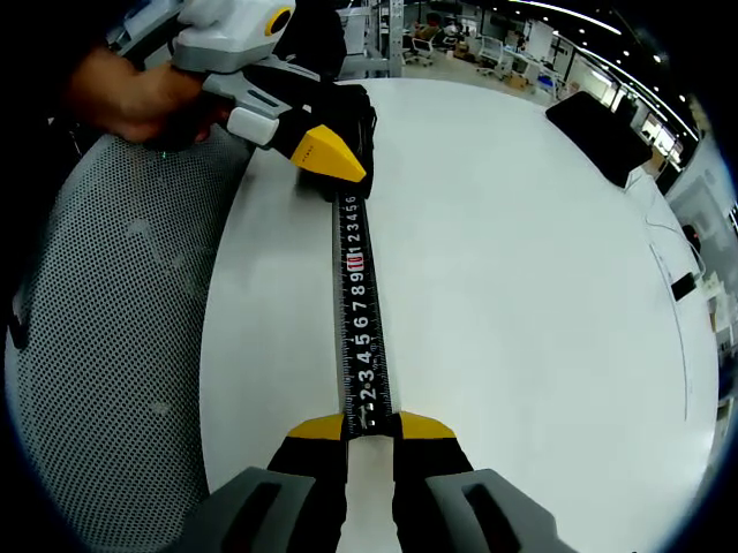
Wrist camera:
The camera sees the blade seen at (359, 322) at a depth of 132 millimeters.
The distance between the lens and the case seen at (339, 114) is 152 millimeters.
The camera sees the surface at (546, 343) at a depth of 142 millimeters.
Along the optical axis, the surface at (465, 183) is offset behind the surface at (532, 384) by 73 millimeters.
The blade seen at (359, 322) and the case seen at (339, 114) sit about 156 millimeters from each other.
